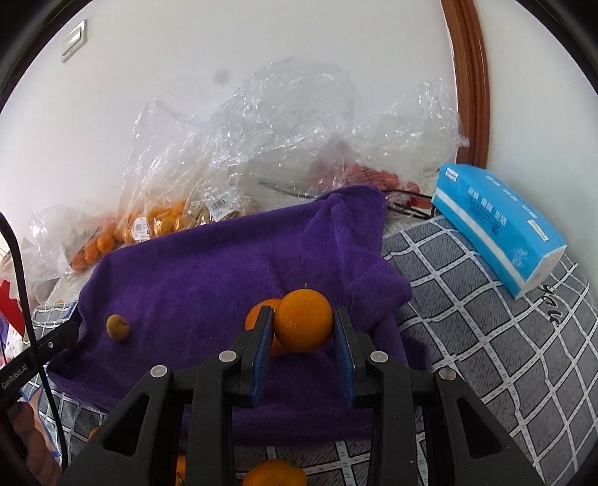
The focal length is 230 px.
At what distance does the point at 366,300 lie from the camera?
0.137 meters

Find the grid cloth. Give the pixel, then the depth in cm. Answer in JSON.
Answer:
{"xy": [485, 336], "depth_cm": 12.0}

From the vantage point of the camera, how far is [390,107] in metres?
0.330

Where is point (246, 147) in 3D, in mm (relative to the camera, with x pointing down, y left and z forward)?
(-127, 67, 245)

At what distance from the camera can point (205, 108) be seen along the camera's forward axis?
30.2 centimetres

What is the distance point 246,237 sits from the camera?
9.79 inches

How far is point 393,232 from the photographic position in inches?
9.18

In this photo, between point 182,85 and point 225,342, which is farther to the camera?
point 182,85

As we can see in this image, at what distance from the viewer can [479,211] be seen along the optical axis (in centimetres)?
16.8

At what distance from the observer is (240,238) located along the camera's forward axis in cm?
24.9

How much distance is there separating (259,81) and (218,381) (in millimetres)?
201

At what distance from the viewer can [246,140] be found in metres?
0.240

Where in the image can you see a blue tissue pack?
(501, 228)

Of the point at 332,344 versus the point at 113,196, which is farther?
the point at 113,196

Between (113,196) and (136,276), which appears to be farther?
(113,196)

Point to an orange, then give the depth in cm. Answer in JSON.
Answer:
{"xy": [304, 322], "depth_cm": 10.2}

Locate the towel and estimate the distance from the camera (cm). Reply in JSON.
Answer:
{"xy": [209, 269], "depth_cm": 23.3}

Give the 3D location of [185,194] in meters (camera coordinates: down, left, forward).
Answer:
(-0.094, 0.185, 0.319)

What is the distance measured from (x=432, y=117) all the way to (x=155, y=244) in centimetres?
42.3

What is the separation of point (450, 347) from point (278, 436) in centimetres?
12.4

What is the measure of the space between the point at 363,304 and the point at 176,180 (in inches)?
12.71
